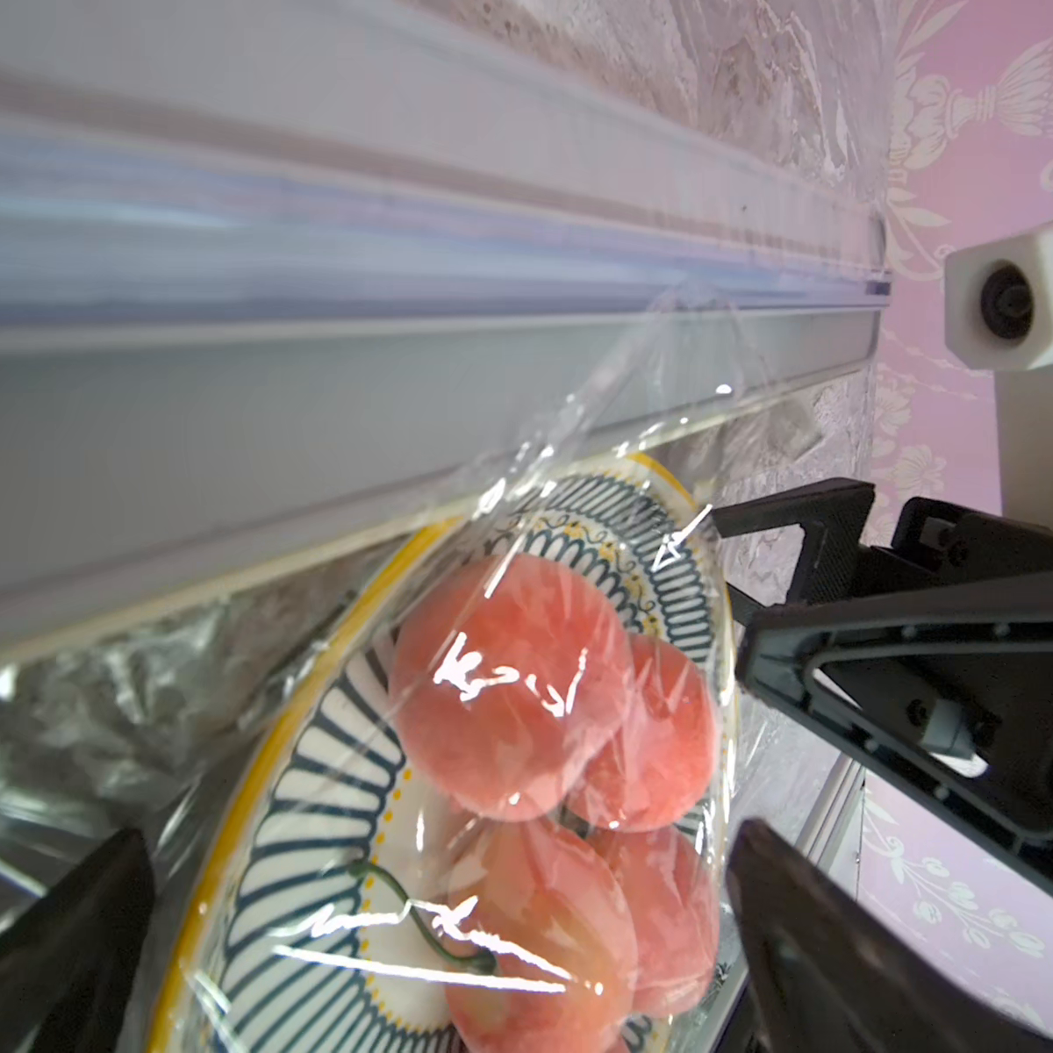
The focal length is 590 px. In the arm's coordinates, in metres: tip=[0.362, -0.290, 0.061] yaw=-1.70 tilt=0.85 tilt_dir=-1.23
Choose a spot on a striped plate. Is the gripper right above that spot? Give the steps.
Striped plate: pixel (276, 981)
Spot straight below the gripper: (323, 769)
Error right in the picture ~ -0.010 m
Error up in the picture ~ -0.041 m
Picture right, in the arm's axes = (cos(yaw), sin(yaw)) = (cos(-1.70), sin(-1.70)) = (-0.129, -0.992)
Picture up, in the arm's axes = (-sin(yaw), cos(yaw)) = (0.992, -0.129)
Move = error right * picture right + error up * picture up = -0.010 * (-0.129, -0.992) + (-0.041) * (0.992, -0.129) = (-0.039, 0.015) m
Target = tip + move = (0.362, -0.290) + (-0.039, 0.015) = (0.323, -0.275) m
Distance to move = sqrt((-0.039)**2 + 0.015**2) = 0.042 m
Lined up (within 0.02 m)? 0.042 >= 0.02, so no
